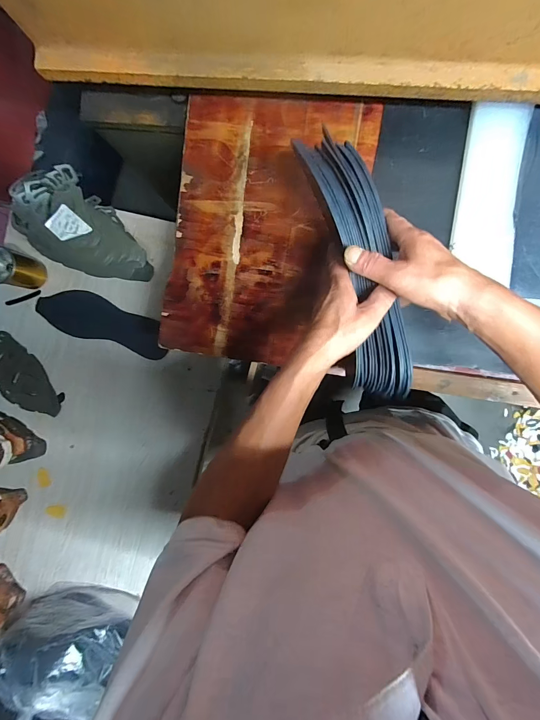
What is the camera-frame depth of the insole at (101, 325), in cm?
75.2
